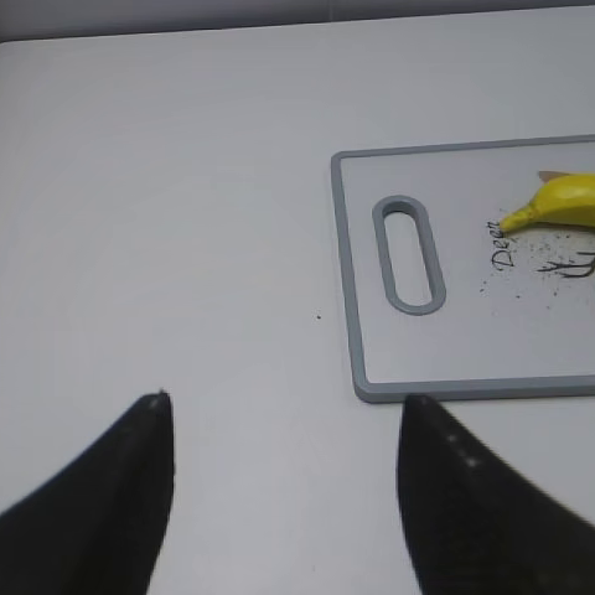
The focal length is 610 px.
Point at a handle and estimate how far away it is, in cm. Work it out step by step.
Position in the image: (399, 203)
Opposite edges: (379, 262), (435, 248)
Apparent span = √((435 - 379)² + (262 - 248)²) = 58 px
True span ≈ 4.2 cm
Depth = focal length · true span / apparent span = 610 · 4.2 / 58 = 44.2 cm
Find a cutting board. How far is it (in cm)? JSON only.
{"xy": [462, 310], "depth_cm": 40.0}
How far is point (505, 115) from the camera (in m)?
0.530
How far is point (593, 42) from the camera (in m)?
0.589
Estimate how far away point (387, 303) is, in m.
0.409
